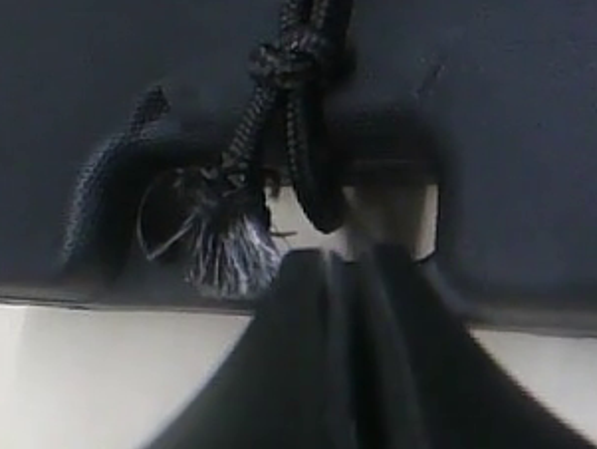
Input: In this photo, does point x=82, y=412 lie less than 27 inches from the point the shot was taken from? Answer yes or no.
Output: yes
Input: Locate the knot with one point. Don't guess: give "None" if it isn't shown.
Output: x=292, y=58
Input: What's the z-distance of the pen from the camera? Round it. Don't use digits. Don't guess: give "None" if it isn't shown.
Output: None
